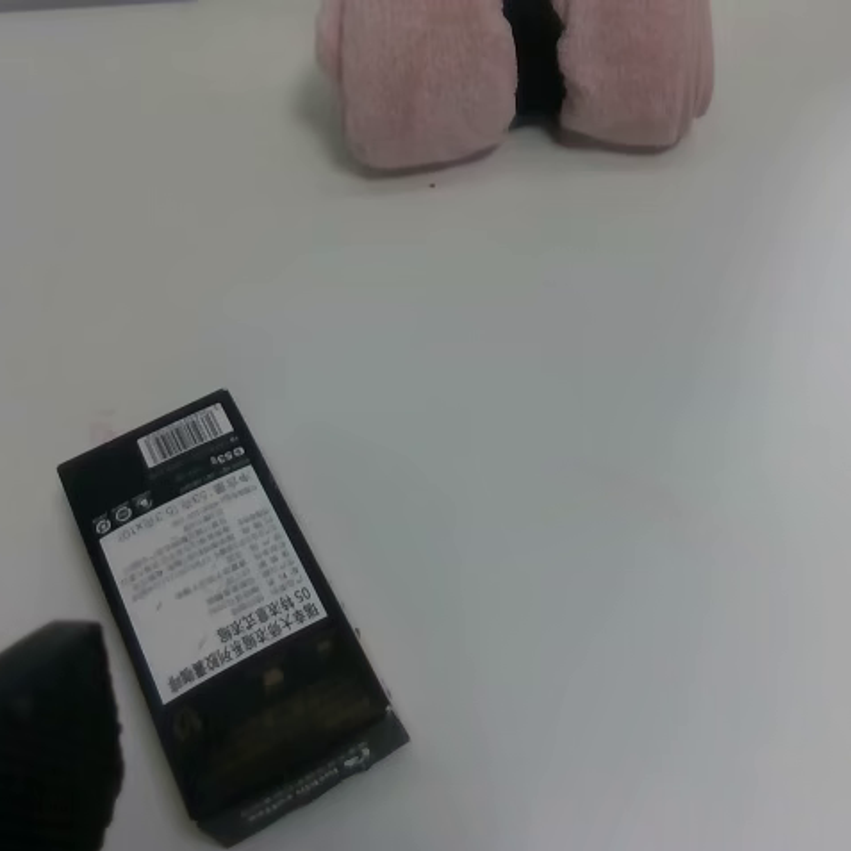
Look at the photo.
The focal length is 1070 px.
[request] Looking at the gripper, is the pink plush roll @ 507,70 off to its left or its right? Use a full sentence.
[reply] To reach the pink plush roll @ 507,70, the hand has to go left.
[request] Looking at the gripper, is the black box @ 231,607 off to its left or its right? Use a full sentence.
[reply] To reach the black box @ 231,607, the hand has to go left.
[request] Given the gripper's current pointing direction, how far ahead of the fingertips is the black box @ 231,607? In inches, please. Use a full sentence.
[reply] Depth-wise, along the approach, the black box @ 231,607 lies in front of the fingers by 7 inches.
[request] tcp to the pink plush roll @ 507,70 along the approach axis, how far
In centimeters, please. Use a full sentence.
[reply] The fingertips would come level with the pink plush roll @ 507,70 after a forward move of 40 centimeters.
